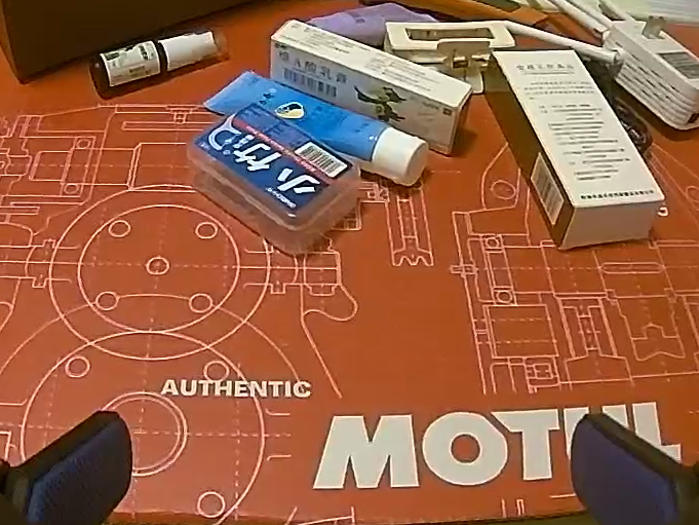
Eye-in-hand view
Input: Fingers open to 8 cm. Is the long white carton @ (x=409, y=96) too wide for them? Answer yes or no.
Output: No.
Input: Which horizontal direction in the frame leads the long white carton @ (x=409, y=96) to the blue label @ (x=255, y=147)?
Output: left
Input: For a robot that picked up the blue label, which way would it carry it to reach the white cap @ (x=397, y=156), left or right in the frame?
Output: right
